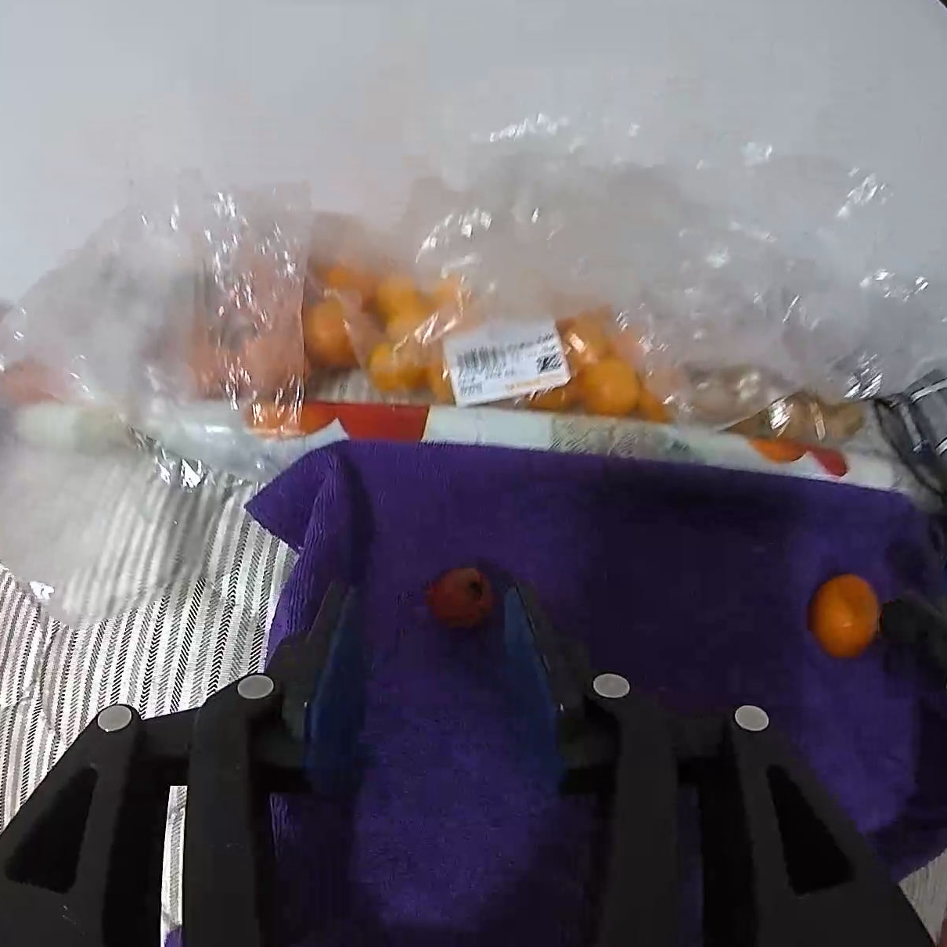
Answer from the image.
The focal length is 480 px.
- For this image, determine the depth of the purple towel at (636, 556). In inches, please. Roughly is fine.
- roughly 8 inches
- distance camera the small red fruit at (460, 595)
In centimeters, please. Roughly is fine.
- roughly 17 centimeters
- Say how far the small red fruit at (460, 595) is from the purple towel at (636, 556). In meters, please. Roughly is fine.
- roughly 0.08 meters
